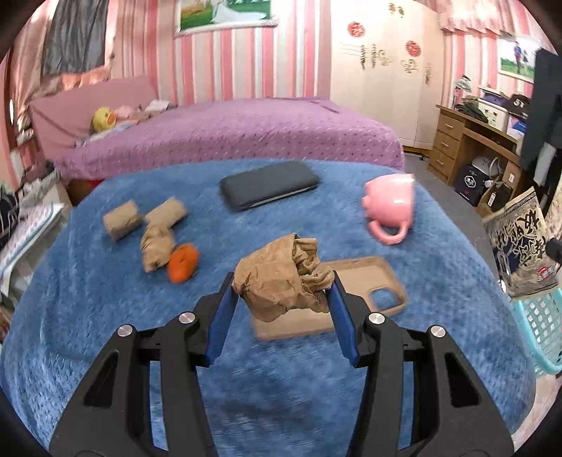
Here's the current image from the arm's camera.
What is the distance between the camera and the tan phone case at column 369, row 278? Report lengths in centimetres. 21.0
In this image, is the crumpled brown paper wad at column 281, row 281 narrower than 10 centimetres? yes
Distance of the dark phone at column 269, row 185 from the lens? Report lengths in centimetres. 33.4
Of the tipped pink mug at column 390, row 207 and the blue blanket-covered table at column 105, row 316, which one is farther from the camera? tipped pink mug
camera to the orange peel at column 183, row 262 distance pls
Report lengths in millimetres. 205
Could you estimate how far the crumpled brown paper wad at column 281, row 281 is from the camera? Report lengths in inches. 3.8
